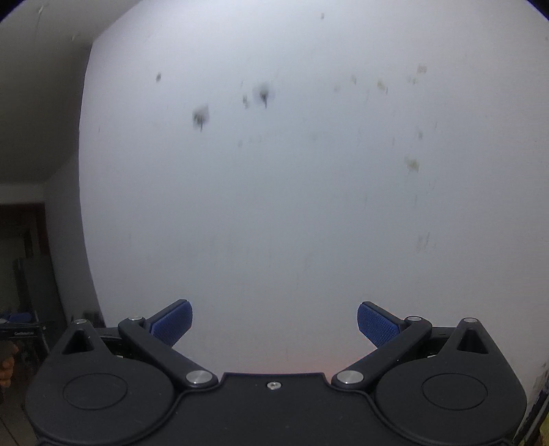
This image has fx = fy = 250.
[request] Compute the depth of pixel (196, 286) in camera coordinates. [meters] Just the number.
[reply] 0.732
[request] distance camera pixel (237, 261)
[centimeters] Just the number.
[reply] 68.2
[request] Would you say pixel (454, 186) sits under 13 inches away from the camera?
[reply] no
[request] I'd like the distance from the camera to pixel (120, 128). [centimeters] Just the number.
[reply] 79.8
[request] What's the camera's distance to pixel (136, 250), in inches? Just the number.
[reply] 31.7
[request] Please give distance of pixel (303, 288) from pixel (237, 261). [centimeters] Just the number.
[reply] 19.0
